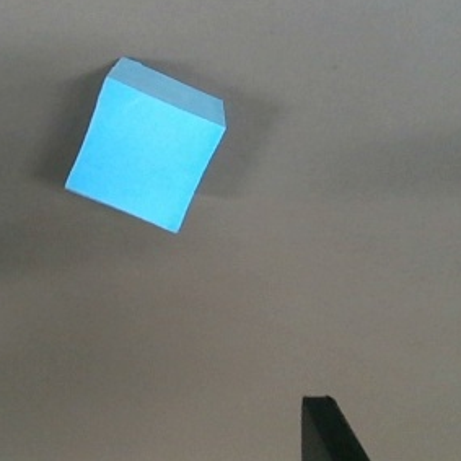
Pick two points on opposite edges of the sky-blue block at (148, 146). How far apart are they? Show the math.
Real size ~ 5.6 cm
Edge pixels: (92, 121), (204, 171)
Size in pixels = sqrt((204 - 92)**2 + (171 - 121)**2) = 123 px
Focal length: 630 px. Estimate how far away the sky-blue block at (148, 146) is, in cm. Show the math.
Depth = focal length * real size / size in pixels = 630 * 5.6 / 123 = 28.7 cm
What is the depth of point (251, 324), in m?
0.41
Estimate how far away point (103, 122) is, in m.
0.28
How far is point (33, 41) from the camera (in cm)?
35.3
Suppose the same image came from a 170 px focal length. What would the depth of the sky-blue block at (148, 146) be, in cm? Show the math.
Depth = focal length * real size / size in pixels = 170 * 5.6 / 123 = 7.7 cm
